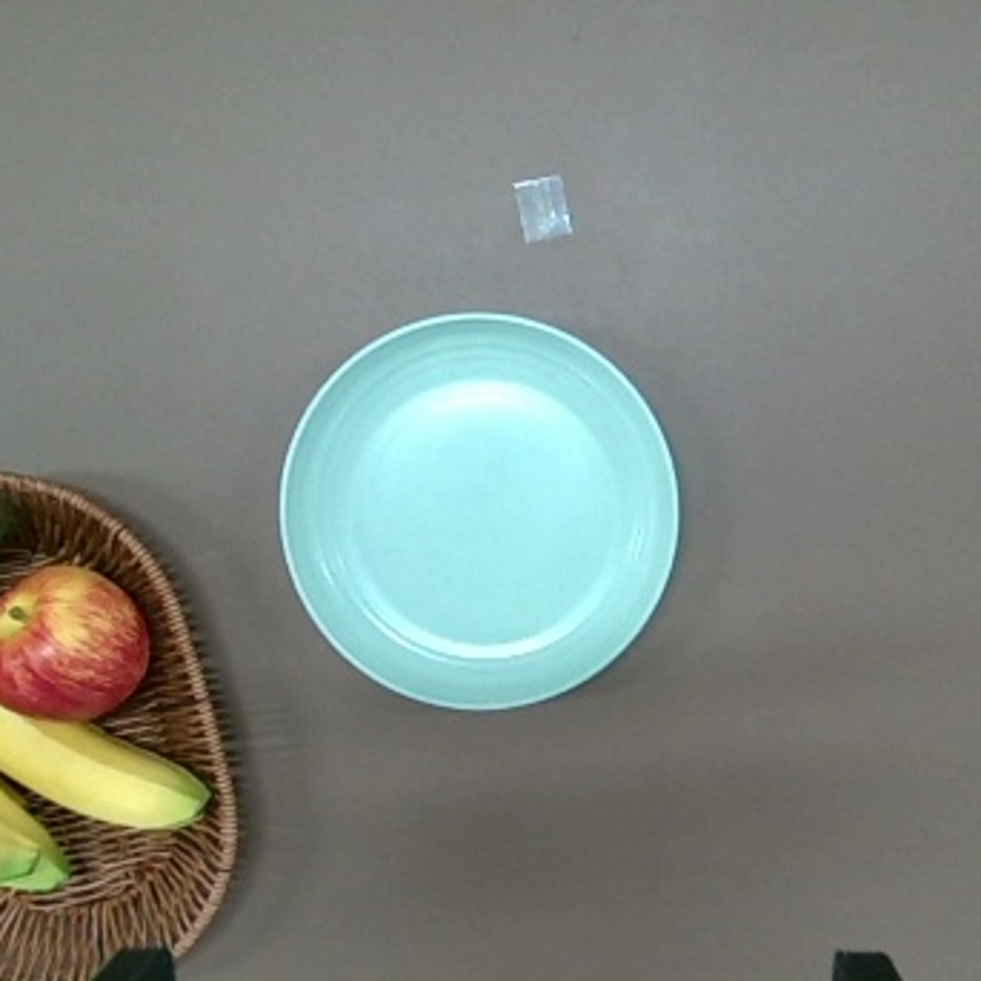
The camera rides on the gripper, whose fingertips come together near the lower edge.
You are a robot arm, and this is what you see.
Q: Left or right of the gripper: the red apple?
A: left
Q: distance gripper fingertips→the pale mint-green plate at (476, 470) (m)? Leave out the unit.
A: 0.419
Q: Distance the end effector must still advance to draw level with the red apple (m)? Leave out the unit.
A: 0.344
